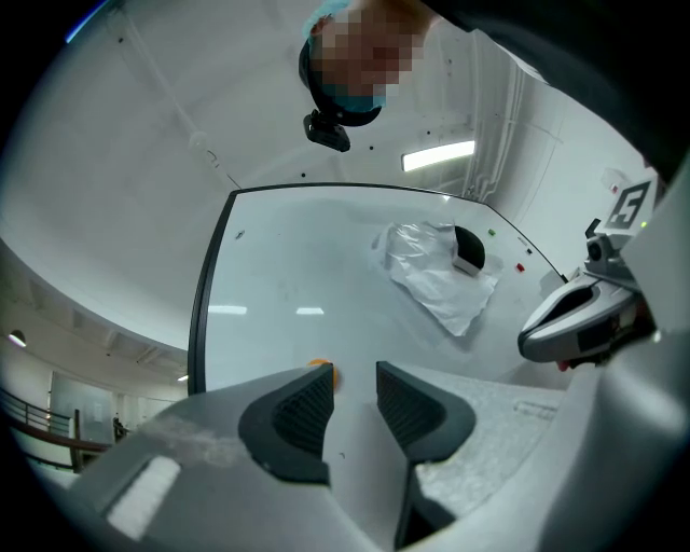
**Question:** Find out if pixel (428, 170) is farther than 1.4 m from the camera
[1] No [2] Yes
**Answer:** [2] Yes

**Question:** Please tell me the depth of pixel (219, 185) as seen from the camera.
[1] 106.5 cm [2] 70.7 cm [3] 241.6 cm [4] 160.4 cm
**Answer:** [4] 160.4 cm

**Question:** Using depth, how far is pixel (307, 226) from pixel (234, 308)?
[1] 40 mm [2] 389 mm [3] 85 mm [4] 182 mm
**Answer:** [4] 182 mm

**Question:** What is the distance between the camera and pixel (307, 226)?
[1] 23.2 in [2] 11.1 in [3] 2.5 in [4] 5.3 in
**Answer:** [2] 11.1 in

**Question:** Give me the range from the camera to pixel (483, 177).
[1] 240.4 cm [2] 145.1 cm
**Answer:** [1] 240.4 cm

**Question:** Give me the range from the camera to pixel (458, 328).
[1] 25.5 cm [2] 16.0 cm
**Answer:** [2] 16.0 cm

